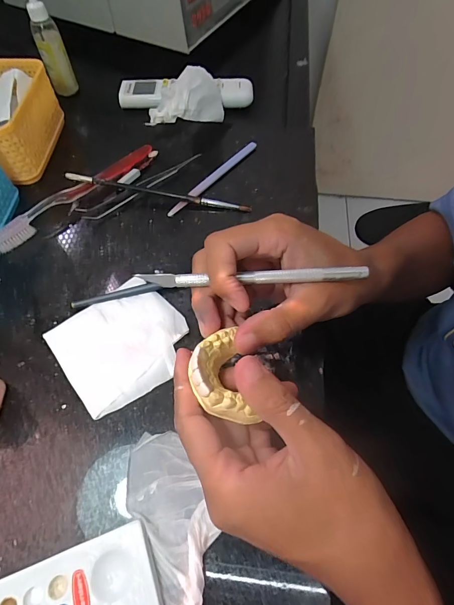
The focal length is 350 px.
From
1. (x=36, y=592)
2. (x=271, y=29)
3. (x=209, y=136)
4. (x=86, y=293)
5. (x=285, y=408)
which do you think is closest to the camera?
(x=285, y=408)

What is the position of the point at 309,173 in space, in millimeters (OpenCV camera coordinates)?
(90, -140, 380)

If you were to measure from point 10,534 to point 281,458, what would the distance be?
17.8cm

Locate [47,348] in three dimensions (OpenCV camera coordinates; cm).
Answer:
(-14.3, 3.7, 27.8)

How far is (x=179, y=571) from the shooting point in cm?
20.1

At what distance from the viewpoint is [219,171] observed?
0.377m

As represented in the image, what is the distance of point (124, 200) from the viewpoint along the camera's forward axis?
357 mm

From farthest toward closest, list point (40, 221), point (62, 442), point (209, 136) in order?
point (209, 136), point (40, 221), point (62, 442)

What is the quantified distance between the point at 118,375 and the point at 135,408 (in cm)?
2.8

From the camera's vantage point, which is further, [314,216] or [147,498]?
[314,216]

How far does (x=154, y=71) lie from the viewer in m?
0.552

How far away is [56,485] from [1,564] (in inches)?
1.87

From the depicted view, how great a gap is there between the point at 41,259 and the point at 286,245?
0.238 meters

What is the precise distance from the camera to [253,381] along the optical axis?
0.174 metres

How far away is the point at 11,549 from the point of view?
0.212m

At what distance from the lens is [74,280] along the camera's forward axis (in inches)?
12.28

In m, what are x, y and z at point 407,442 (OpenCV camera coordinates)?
(0.214, 0.167, 0.415)

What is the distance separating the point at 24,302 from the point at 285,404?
24.7 cm

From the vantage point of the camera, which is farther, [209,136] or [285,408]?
[209,136]

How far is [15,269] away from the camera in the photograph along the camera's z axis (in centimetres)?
32.1

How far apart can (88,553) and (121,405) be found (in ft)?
0.285

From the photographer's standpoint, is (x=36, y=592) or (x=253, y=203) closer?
(x=36, y=592)

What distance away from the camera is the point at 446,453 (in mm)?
391
